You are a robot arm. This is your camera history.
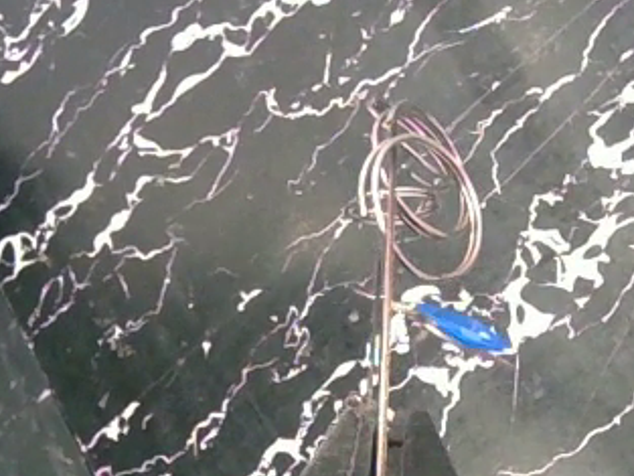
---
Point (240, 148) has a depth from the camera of 49 centimeters.
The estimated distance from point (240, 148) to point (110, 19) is 13 centimeters.
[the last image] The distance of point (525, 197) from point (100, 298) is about 25 centimeters.
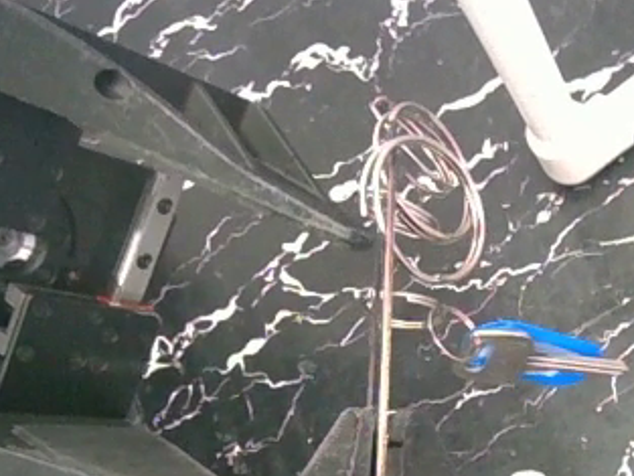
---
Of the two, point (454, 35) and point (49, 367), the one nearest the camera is point (49, 367).
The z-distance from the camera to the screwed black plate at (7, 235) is 28 centimeters.
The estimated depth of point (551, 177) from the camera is 48 centimeters.
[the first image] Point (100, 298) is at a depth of 52 centimeters.
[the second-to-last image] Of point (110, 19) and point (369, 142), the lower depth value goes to point (369, 142).
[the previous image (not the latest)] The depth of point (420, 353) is 41 centimeters.
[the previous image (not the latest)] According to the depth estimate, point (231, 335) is 47 centimeters from the camera.
